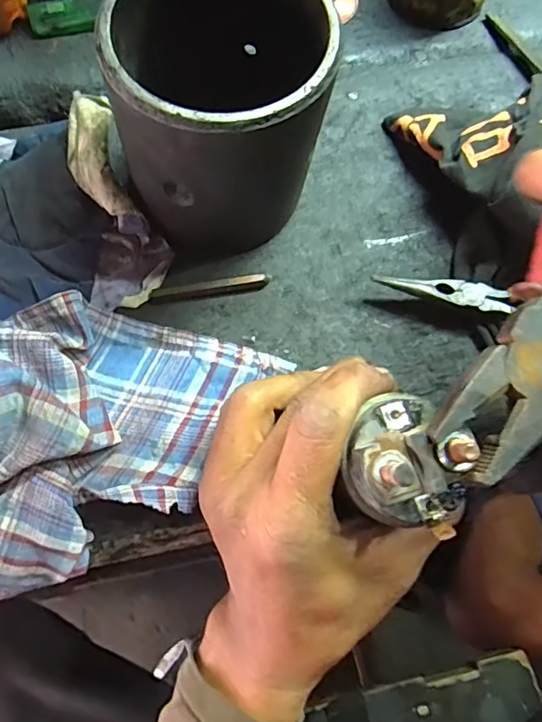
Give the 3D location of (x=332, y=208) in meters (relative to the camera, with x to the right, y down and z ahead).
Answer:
(0.041, -0.103, 0.344)

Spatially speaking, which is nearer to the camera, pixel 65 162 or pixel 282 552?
pixel 282 552

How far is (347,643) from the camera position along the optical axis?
0.245 m

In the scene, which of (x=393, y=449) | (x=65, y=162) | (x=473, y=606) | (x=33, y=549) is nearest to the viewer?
(x=393, y=449)

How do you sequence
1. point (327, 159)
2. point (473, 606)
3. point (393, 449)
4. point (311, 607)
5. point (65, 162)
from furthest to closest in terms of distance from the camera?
point (473, 606) > point (327, 159) > point (65, 162) > point (311, 607) > point (393, 449)

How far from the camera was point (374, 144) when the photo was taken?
358 millimetres

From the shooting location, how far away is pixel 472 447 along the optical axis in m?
0.193

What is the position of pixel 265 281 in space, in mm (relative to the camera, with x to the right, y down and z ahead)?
(-4, -51, 323)

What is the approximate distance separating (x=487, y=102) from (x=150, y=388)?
0.319 metres

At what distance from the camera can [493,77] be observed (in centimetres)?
38.7

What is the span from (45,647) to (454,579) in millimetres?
434

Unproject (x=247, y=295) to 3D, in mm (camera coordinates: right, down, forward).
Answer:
(-15, -42, 322)

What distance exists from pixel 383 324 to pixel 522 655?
16.52 inches

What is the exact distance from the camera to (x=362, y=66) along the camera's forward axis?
37.8 centimetres

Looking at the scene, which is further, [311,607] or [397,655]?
[397,655]

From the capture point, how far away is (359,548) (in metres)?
0.238

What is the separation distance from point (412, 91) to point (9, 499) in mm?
372

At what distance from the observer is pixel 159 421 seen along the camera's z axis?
0.951ft

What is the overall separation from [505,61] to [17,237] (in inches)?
15.15

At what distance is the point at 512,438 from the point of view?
19.4cm

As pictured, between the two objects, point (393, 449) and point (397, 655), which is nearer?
point (393, 449)

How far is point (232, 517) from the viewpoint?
8.98 inches

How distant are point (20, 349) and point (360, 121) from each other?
10.78 inches
